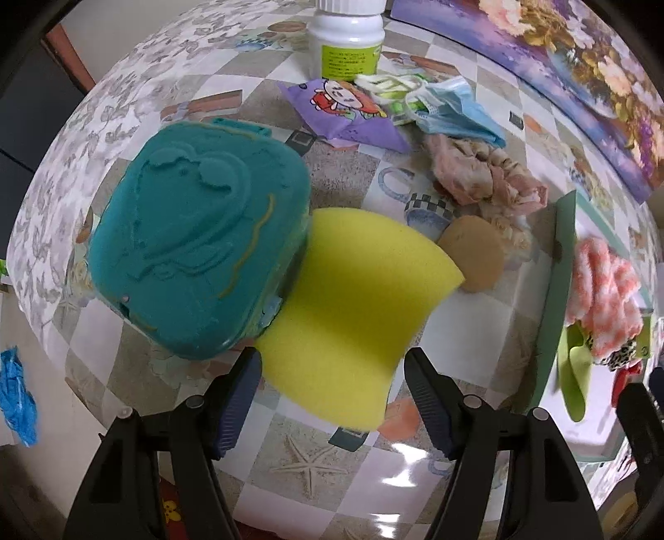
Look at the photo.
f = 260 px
Operator: What's the distance to the purple cartoon packet at (345, 112) from the camera position?
a: 20.0 cm
b: 12.0 cm
Robot: b: 12.0 cm
Operator: Next: the yellow sponge at (353, 316) or the crumpled pink fabric at (482, 179), which is closer to the camera?
a: the crumpled pink fabric
b: the yellow sponge
Robot: b: the yellow sponge
Operator: How much distance separates the camera from the blue face mask at (457, 116)?
a: 94.4 cm
b: 26.1 cm
c: 13.7 cm
d: 49.6 cm
Robot: c: 13.7 cm
Operator: Need depth of the tabletop at (311, 453) from the camera.
a: 13.9 cm
b: 3.5 cm
c: 7.0 cm
Robot: a: 13.9 cm
Operator: What's the additional depth of the round tan puff at (473, 258) compared with the teal plastic case at (199, 258)?
a: 7.8 cm
b: 14.0 cm
Robot: a: 7.8 cm
Operator: Is the spot at pixel (389, 326) farther from the camera than the spot at pixel (181, 342), or is it the other way around?
a: the spot at pixel (181, 342)
b: the spot at pixel (389, 326)
Robot: b: the spot at pixel (389, 326)
Operator: Length of the straight line joining the purple cartoon packet at (345, 112) and the blue face mask at (457, 116)?
a: 16.6 cm
b: 8.8 cm
Robot: b: 8.8 cm
